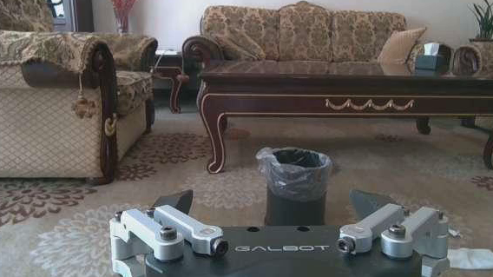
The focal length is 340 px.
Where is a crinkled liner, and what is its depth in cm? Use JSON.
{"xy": [292, 182], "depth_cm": 112.2}
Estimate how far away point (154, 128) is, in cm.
250.6
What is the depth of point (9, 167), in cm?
145.9
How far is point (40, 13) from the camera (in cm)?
202.0
